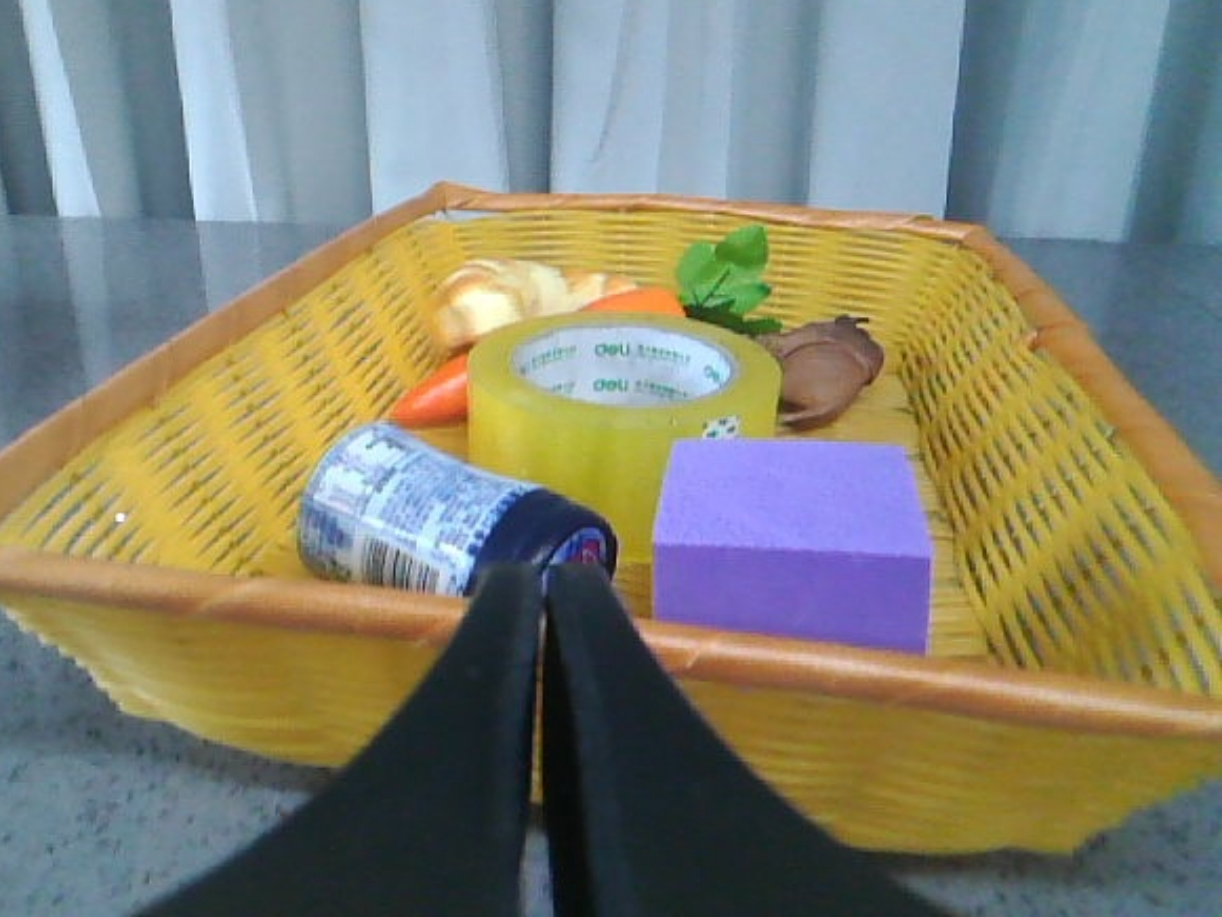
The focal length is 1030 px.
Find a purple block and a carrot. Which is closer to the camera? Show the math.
Purple block: at (781, 537), depth ≈ 23.5 cm
Carrot: at (438, 400), depth ≈ 42.1 cm
Compare the depths: 23.5 < 42.1
Answer: purple block
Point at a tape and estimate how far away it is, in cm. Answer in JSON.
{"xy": [644, 379], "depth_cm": 40.6}
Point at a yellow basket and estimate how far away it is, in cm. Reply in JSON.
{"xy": [125, 528], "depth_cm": 27.3}
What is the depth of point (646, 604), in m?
0.305
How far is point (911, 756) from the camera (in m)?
0.200
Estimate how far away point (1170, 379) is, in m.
0.499
